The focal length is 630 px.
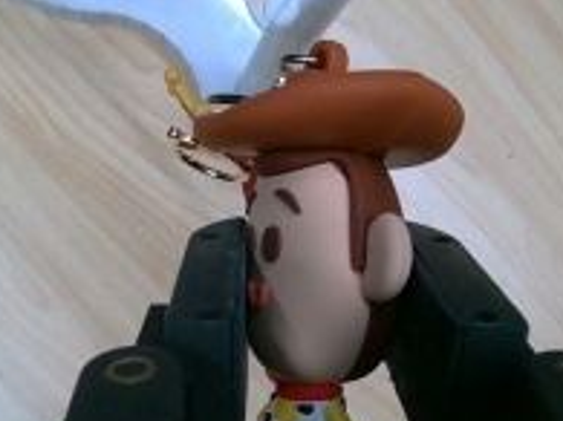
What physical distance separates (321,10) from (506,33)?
0.24 meters

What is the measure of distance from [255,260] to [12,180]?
0.26 m

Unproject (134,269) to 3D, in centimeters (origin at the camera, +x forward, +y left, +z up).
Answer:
(32.7, 7.7, -3.1)

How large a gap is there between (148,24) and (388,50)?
136mm

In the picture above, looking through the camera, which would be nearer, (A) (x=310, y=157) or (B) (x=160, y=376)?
(B) (x=160, y=376)

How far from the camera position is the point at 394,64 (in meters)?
0.37

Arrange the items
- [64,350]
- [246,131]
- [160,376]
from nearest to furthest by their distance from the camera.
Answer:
[160,376] < [246,131] < [64,350]

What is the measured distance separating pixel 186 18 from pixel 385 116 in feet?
0.87

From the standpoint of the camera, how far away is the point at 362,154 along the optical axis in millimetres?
95

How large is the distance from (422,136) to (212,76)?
249 mm

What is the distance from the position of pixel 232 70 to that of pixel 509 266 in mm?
200

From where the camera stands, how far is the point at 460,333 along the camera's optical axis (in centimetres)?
7.5

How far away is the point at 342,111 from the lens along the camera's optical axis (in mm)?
87

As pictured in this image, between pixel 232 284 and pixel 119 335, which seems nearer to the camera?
pixel 232 284

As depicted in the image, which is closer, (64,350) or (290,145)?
(290,145)

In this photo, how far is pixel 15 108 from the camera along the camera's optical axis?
0.32 meters

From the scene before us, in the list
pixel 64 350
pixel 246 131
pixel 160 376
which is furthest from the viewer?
pixel 64 350

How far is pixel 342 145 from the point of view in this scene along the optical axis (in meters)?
0.09

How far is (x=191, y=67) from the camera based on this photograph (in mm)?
327

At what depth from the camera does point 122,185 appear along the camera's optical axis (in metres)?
0.33

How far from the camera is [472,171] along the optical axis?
1.233 feet

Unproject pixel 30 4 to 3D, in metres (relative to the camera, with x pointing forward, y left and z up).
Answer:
(0.321, 0.127, 0.104)

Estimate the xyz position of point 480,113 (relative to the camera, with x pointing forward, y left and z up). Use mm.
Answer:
(380, -118, 57)
